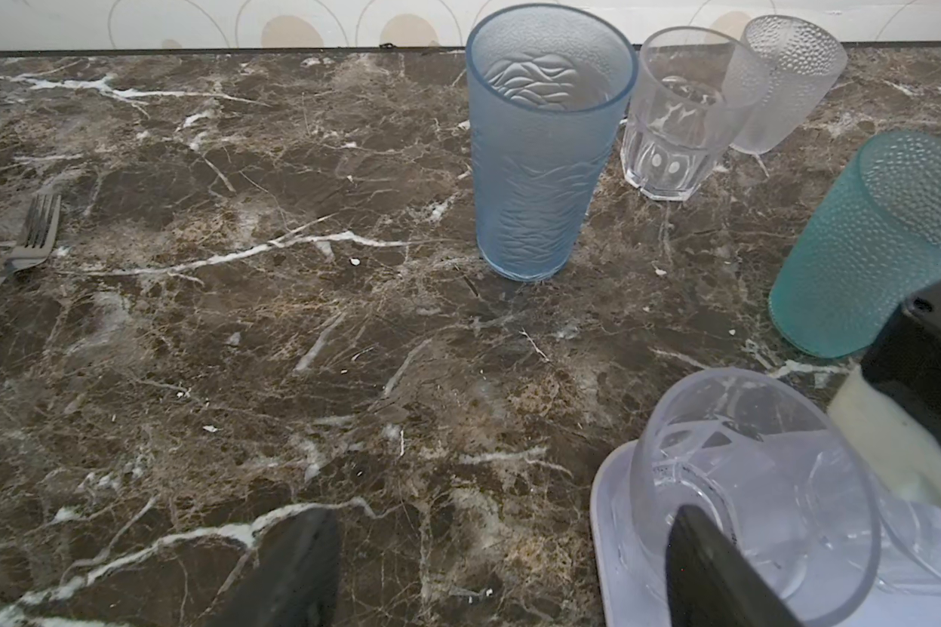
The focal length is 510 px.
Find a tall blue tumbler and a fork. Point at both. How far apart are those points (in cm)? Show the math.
Tall blue tumbler: pixel (547, 57), depth ~ 28.1 cm
Fork: pixel (34, 243), depth ~ 33.2 cm
Offset across the image ~ 34.4 cm
Depth offset = 33.2 - 28.1 = 5.1 cm
Distance = sqrt(offset across the image**2 + depth offset**2) = sqrt(34.4**2 + 5.1**2) = 34.8 cm
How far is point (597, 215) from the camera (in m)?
0.376
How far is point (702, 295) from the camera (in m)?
0.340
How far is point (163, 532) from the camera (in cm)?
24.6
